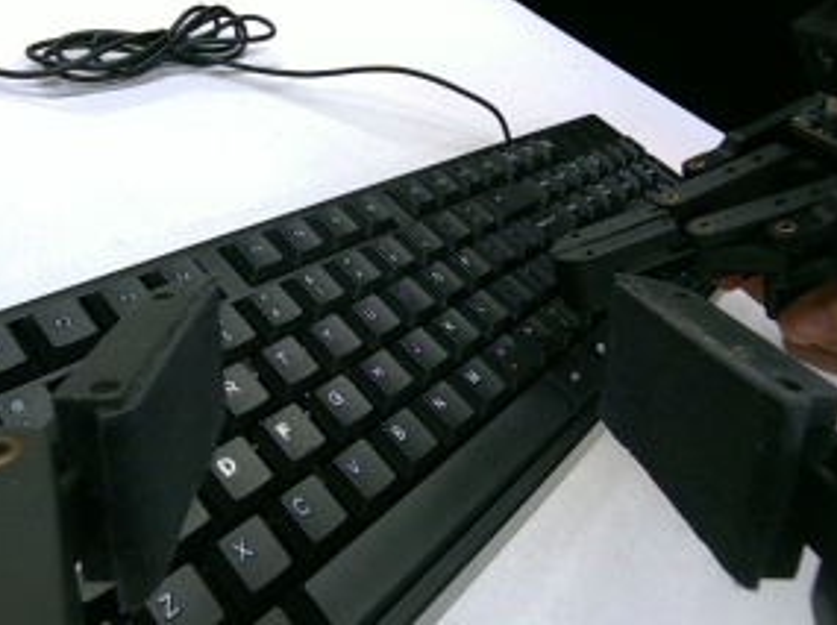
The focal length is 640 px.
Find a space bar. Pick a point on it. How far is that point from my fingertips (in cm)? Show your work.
Where the fingertips would meet: pixel (418, 315), depth ≈ 11.4 cm
Space bar: pixel (353, 588), depth ≈ 15.0 cm
Forward = object depth - fingertip depth = 15.0 - 11.4 = 3.6 cm
Right of the fingertips ≈ -1.2 cm
Down from the fingertips ≈ 6.7 cm
Distance = √(forward² + right² + down²) = √(3.6² + (-1.2)² + 6.7²) = 7.7 cm
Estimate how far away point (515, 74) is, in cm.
47.5
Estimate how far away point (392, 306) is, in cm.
22.3
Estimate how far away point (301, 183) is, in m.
0.291
